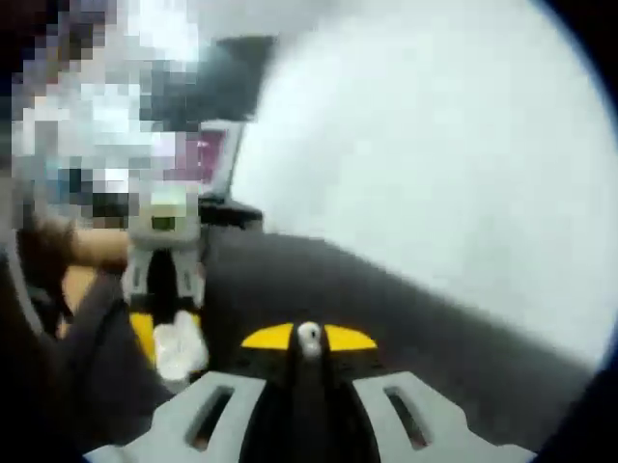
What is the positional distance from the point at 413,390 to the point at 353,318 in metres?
0.249

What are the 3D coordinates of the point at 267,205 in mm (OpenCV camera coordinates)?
(-273, -173, 1322)

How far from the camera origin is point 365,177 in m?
0.696

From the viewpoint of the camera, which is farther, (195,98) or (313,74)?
(313,74)

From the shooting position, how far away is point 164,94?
52.8 centimetres

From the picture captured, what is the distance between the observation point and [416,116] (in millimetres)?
513

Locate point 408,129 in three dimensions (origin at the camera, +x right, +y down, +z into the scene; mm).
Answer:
(321, -331, 543)

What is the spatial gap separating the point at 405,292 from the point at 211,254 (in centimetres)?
44.2

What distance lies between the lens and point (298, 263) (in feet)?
1.592

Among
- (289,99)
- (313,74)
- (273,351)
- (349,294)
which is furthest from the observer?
(289,99)

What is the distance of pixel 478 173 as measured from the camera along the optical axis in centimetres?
37.1

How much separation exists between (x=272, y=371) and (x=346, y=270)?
465mm

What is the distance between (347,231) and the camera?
0.760m

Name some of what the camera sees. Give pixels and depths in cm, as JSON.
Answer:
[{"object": "earphone", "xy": [308, 338], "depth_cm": 11.0}]

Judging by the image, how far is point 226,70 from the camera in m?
0.506

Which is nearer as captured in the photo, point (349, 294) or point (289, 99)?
point (349, 294)

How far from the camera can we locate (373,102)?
65.4cm

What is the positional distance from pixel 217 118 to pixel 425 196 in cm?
70.5
